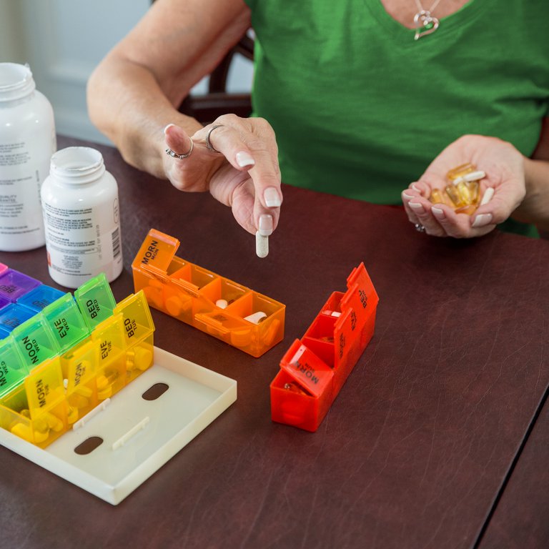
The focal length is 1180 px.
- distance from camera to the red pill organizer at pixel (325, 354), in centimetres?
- approx. 81.1 cm
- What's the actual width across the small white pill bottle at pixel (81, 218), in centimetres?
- approx. 5.5 cm
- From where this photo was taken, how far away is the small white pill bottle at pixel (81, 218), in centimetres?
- approx. 85.7 cm
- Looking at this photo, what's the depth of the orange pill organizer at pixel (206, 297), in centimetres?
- approx. 85.9 cm
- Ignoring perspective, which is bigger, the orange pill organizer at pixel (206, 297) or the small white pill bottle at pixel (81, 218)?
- the orange pill organizer
